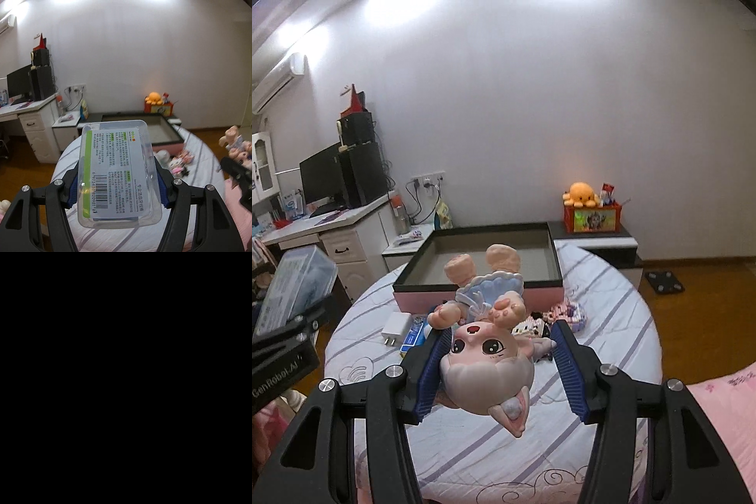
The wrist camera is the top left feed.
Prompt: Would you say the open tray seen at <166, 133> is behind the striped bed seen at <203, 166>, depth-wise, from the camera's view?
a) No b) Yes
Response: b)

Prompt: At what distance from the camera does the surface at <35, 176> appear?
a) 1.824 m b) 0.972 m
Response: b)

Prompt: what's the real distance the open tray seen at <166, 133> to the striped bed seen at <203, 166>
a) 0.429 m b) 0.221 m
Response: b)

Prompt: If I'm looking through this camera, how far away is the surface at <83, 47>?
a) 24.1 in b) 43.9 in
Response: b)

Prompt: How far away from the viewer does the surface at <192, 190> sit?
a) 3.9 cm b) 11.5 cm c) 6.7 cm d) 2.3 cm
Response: c)

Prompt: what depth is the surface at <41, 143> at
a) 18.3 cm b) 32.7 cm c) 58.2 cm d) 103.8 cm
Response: d)

